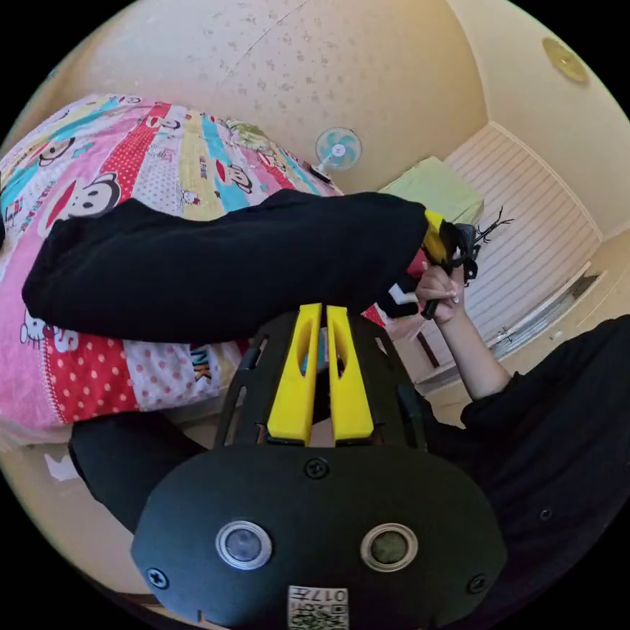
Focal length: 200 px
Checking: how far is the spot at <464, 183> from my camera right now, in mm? Around 1708mm.
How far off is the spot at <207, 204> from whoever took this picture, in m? That's 0.418m.
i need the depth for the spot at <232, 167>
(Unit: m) Approximately 0.630m.
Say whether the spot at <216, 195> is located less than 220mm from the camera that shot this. No.
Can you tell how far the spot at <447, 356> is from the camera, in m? 2.395m from the camera.
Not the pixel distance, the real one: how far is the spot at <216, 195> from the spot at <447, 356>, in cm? ~300.9cm
